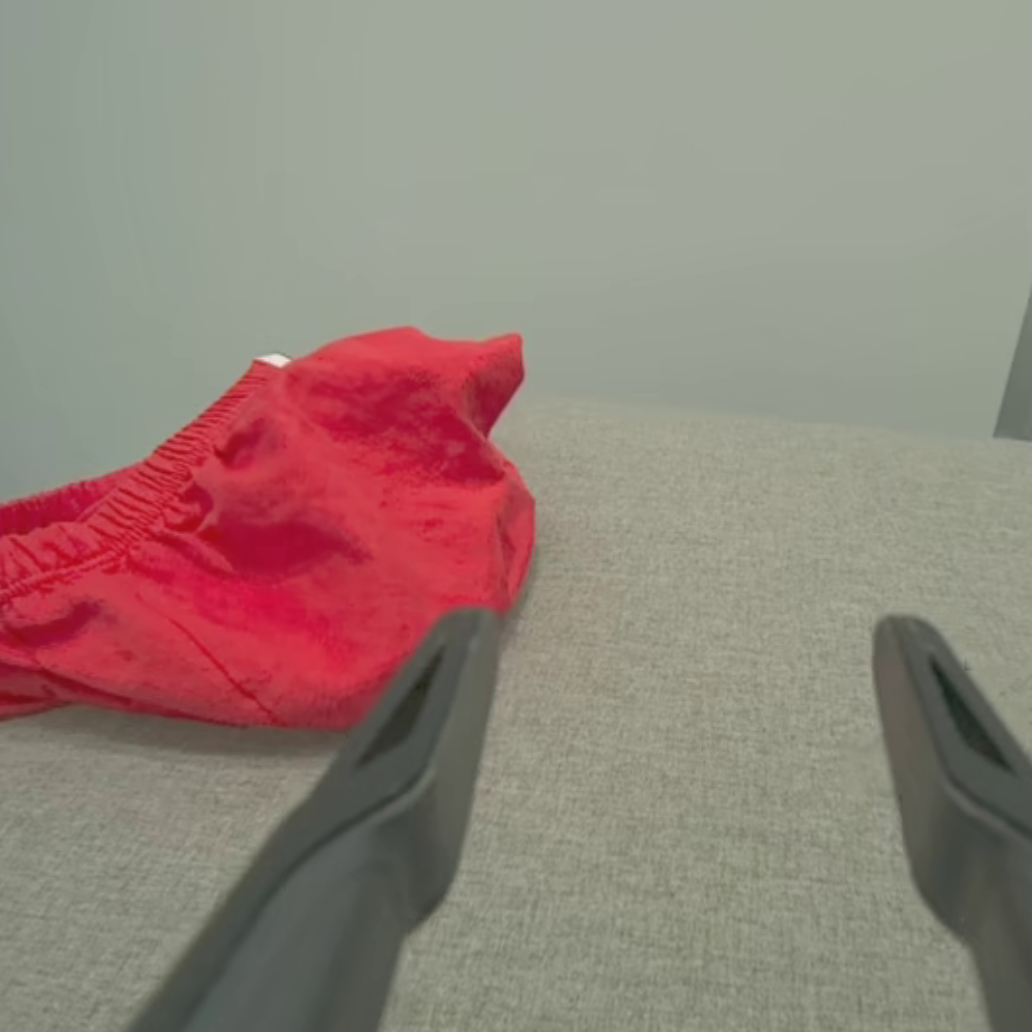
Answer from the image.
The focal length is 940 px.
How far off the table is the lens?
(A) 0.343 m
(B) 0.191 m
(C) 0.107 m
B
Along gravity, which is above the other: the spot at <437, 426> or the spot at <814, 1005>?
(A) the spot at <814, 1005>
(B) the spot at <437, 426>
B
